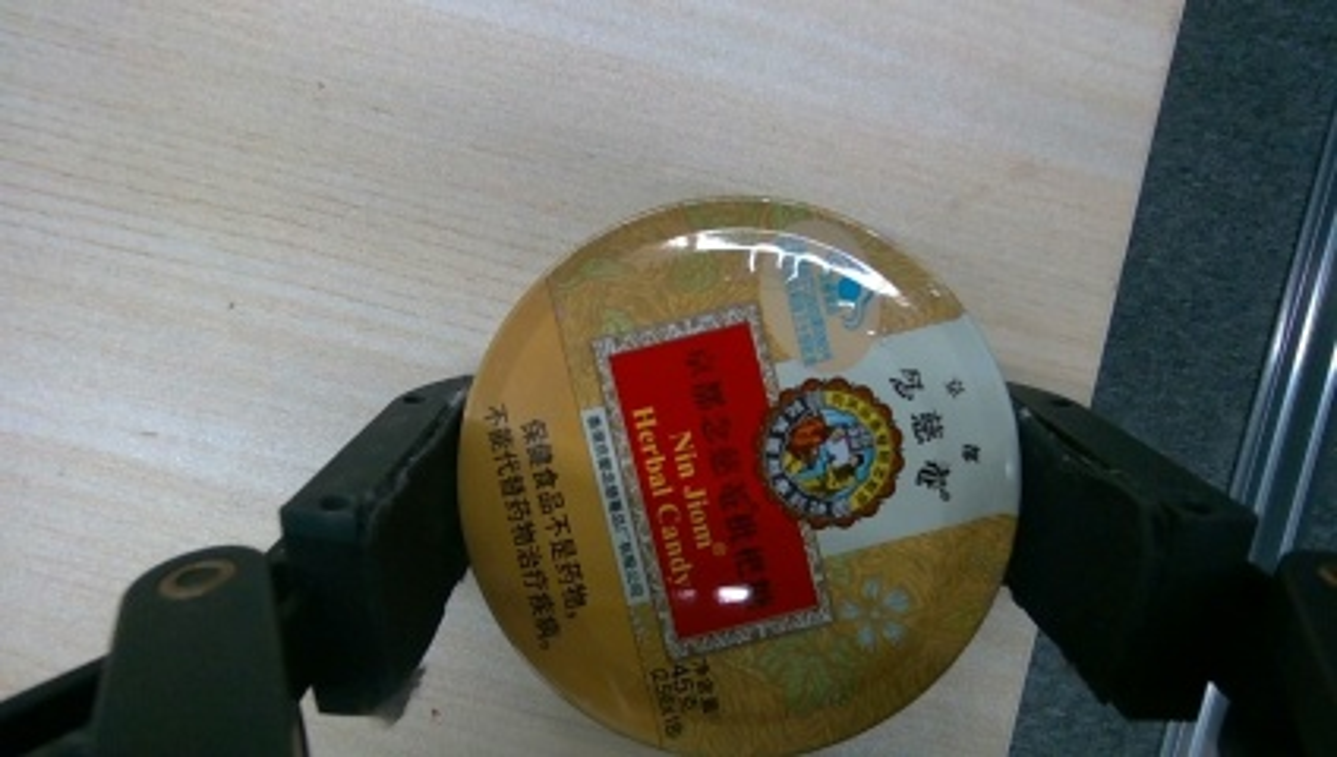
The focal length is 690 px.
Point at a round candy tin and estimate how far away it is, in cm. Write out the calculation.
Pixel: (739, 471)
Opposite edges: (461, 476), (1016, 476)
Size in the image = 1016 − 461 = 555 px
True size ≈ 6.0 cm
Distance = focal length × true size / size in the image = 690 × 6.0 / 555 = 7.5 cm
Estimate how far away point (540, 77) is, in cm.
10.9
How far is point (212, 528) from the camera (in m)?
0.107
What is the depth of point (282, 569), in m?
0.063
